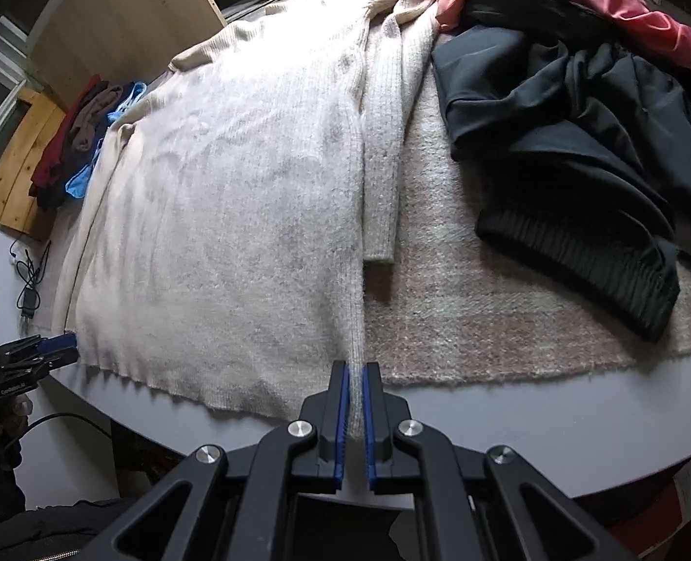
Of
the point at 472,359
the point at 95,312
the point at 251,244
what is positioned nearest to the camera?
the point at 472,359

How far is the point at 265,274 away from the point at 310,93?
135 mm

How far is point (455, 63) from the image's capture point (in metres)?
0.141

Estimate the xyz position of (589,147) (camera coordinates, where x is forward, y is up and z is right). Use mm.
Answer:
(103, 68, 121)

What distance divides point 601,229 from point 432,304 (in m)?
0.100

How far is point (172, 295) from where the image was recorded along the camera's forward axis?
0.189 metres

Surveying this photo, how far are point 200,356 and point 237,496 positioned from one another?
0.125 metres

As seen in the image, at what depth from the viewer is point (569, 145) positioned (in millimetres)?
106

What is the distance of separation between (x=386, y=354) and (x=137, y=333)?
191 mm

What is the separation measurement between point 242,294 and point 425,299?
0.329 feet

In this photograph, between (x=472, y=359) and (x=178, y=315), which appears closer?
(x=472, y=359)

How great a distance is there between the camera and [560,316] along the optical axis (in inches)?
4.76

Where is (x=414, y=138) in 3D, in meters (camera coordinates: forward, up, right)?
(0.176, 0.092, 0.043)

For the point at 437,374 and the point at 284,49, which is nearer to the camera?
the point at 437,374

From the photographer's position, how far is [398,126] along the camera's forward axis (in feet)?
0.478

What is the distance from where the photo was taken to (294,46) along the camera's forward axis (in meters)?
0.219

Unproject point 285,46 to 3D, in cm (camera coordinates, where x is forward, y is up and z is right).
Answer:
(22.6, 23.1, -6.1)

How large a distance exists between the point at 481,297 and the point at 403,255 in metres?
0.047

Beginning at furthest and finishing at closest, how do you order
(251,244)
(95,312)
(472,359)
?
(95,312) > (251,244) > (472,359)

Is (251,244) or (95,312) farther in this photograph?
(95,312)

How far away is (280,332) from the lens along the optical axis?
0.496ft

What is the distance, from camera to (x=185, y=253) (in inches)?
7.57

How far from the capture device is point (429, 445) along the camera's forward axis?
6.6cm
